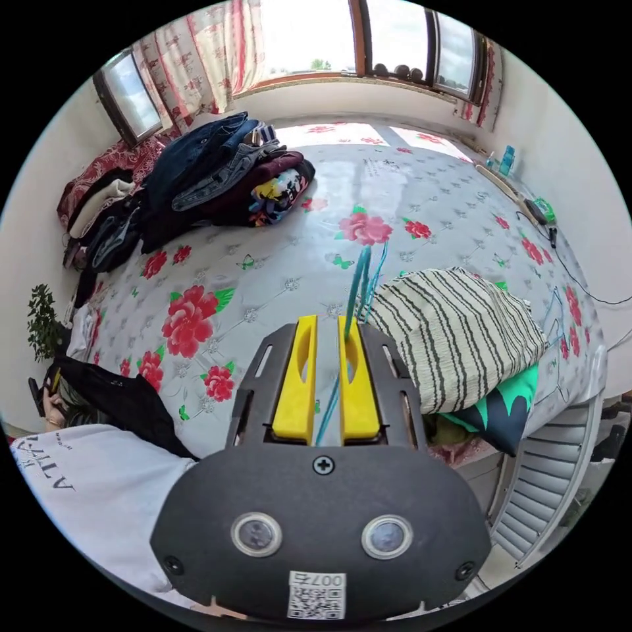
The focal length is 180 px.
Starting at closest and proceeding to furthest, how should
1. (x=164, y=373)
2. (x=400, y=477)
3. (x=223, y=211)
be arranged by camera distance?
1. (x=400, y=477)
2. (x=164, y=373)
3. (x=223, y=211)

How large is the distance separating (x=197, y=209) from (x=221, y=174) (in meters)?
0.187

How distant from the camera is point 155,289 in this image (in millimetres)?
536

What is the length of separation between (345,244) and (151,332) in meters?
0.691

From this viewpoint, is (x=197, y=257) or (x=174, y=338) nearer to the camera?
(x=174, y=338)

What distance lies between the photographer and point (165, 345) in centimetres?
45.1

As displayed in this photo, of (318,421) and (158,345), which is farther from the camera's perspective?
(158,345)

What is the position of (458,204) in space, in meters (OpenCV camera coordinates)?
(0.583, -0.477, 0.531)

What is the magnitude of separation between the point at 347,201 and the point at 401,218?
0.628 feet

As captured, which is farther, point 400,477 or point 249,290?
point 249,290

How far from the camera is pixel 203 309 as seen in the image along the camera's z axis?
47.0cm

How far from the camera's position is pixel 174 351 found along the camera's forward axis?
441 mm

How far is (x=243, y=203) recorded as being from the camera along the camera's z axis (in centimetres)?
48.0

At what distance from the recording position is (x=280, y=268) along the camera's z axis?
0.483m

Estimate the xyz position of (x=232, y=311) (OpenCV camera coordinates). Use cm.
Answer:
(-22.1, -2.6, 45.6)

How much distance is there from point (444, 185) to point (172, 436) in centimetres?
136.3

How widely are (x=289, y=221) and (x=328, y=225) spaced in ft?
0.418

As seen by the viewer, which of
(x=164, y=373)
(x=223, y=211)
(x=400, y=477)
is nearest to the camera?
(x=400, y=477)

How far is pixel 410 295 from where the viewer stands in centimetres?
30.5

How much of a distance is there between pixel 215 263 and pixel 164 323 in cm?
26.1

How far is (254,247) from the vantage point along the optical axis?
0.523m

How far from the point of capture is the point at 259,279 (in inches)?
18.87

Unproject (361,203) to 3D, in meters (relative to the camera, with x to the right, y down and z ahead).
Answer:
(0.155, -0.402, 0.550)
